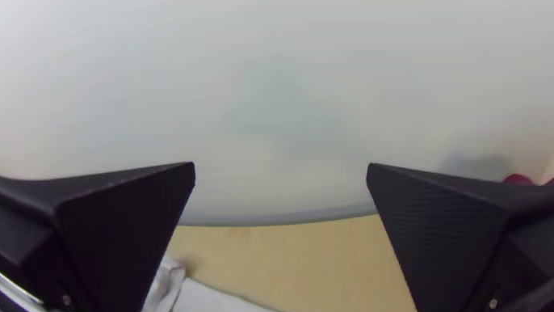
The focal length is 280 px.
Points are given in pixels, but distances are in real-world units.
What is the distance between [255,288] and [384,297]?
199 millimetres

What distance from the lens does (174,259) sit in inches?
18.36

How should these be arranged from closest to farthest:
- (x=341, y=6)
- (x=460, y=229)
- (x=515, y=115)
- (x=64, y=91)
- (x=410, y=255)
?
(x=460, y=229)
(x=410, y=255)
(x=341, y=6)
(x=64, y=91)
(x=515, y=115)

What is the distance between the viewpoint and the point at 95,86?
14.21 inches

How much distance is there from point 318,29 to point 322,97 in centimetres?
10.0

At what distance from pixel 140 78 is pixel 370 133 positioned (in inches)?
14.36

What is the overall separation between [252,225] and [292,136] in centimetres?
22.5

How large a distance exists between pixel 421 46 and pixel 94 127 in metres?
0.55

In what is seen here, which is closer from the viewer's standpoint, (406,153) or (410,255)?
(410,255)

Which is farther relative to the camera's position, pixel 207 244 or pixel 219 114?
pixel 207 244

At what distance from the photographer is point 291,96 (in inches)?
15.08

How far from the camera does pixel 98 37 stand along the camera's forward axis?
1.019 feet

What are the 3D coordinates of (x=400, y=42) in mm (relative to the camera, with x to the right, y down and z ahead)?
(172, -150, 331)

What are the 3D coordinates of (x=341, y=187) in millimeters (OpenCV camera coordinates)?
(118, 62, 507)

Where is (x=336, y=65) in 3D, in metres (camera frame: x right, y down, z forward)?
(0.080, -0.119, 0.353)

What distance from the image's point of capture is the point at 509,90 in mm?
385

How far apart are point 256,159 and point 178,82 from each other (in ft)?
0.58

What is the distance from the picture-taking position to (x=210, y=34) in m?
0.32

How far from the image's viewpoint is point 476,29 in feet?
1.02

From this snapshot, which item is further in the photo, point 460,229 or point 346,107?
point 346,107

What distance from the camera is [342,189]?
511mm

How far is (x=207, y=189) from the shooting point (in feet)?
1.65

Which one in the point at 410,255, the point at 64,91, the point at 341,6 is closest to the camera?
the point at 410,255
